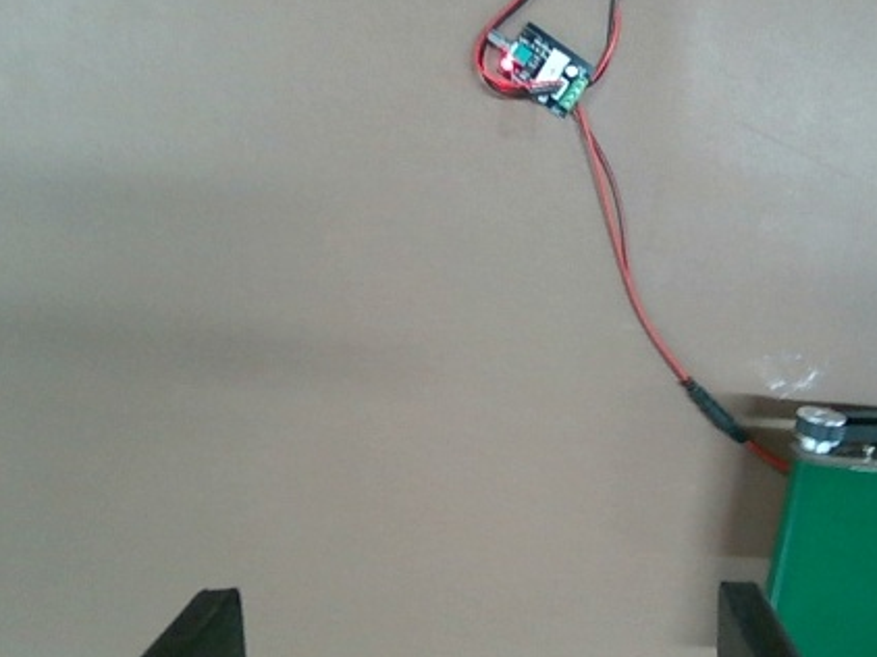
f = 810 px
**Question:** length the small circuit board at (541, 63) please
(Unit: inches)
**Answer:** It measures roughly 1.9 in.

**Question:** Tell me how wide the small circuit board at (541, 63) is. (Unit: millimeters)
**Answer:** About 33 mm.

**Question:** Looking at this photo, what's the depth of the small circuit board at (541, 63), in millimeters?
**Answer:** The depth is 475 mm.

